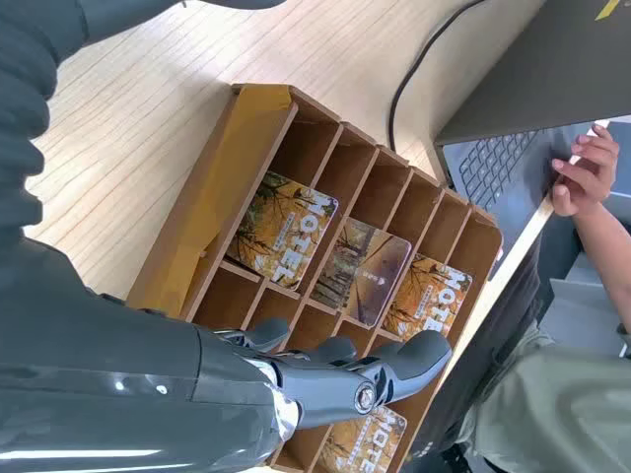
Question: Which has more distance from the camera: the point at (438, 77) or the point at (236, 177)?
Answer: The point at (438, 77), by depth.

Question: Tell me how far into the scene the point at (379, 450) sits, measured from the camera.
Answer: That's 270 mm.

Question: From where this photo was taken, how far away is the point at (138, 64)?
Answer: I'd say 264 mm.

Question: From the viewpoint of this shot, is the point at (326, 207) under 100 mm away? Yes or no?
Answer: No

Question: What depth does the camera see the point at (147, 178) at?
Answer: I'd estimate 285 mm.

